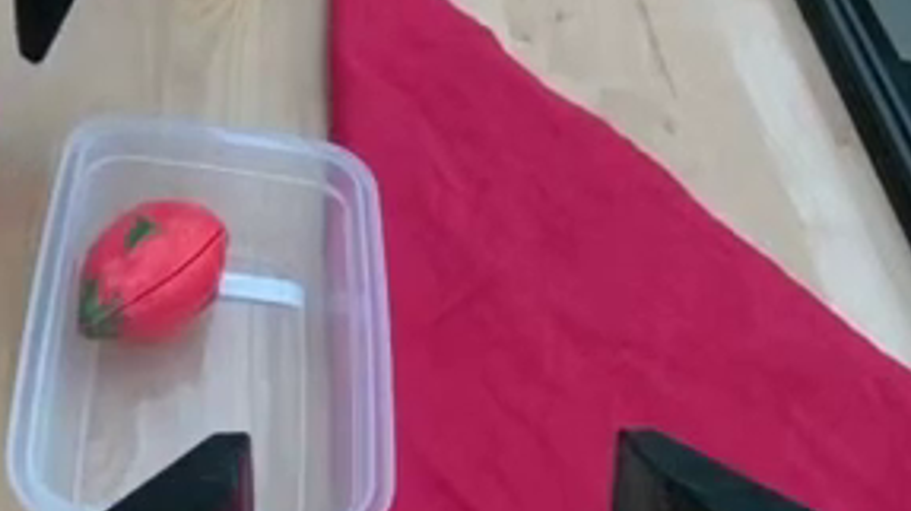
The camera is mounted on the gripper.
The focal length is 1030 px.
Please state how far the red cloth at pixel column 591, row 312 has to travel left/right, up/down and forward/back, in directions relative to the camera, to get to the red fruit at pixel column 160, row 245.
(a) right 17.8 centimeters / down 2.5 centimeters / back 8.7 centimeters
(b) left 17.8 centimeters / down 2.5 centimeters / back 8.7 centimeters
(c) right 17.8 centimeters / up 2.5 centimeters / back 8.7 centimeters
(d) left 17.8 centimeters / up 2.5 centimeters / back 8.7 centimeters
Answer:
(d) left 17.8 centimeters / up 2.5 centimeters / back 8.7 centimeters
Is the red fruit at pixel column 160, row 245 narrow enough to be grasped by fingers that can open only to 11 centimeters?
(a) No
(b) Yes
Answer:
(b) Yes
